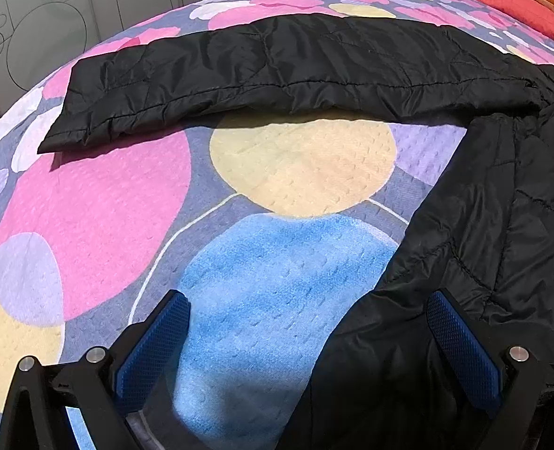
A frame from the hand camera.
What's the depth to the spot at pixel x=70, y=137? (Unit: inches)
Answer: Roughly 6.0 inches.
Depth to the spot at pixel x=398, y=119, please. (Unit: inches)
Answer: Roughly 6.6 inches.
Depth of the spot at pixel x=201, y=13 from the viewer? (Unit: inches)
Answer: Roughly 11.9 inches.
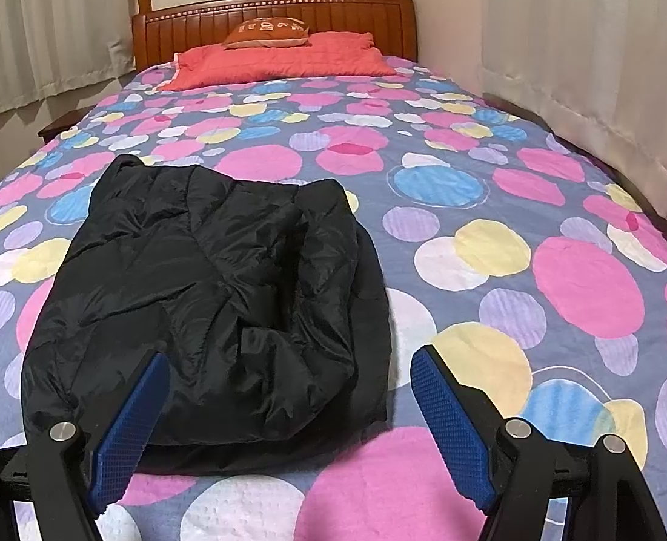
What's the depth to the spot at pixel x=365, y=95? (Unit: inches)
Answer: Roughly 39.8 inches.
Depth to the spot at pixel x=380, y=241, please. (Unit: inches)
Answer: Roughly 17.0 inches.
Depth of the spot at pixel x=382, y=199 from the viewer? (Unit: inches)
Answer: Roughly 20.2 inches.
